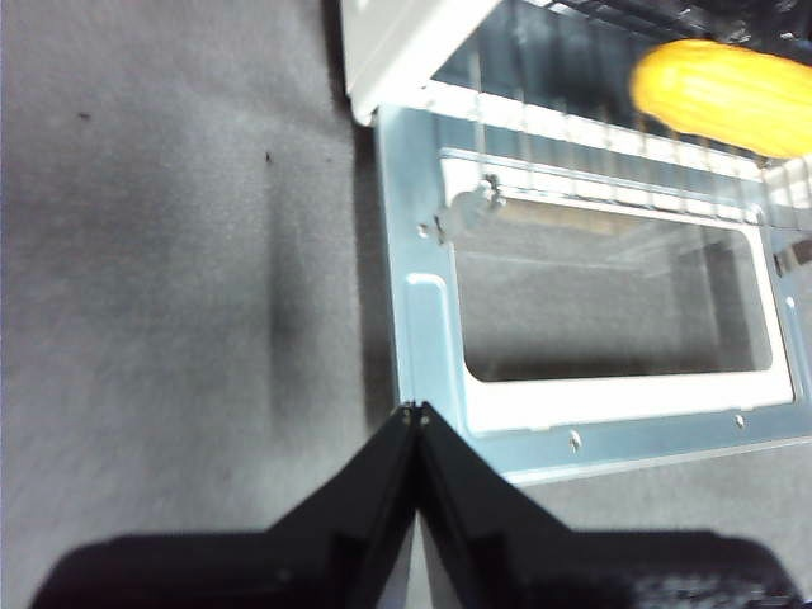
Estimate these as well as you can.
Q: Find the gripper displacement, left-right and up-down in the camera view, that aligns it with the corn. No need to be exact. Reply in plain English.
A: The end effector points straight at the corn after shifting 15 centimetres to the right and 7 centimetres up.
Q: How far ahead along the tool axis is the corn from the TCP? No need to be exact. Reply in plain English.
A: For the fingertips to be even with the corn, the arm must advance 19 centimetres.
